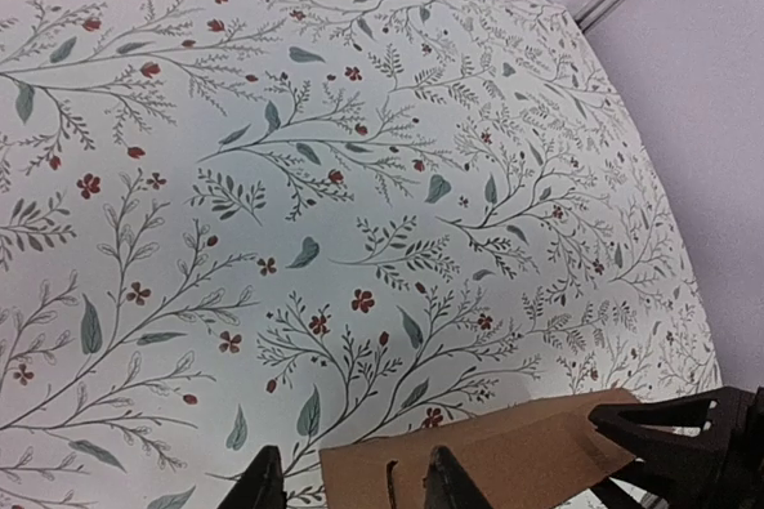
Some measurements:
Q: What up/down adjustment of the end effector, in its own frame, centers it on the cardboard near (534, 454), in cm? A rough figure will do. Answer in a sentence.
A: It's 8 centimetres down.
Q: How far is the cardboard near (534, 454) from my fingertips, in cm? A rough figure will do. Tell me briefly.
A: 13 centimetres away.
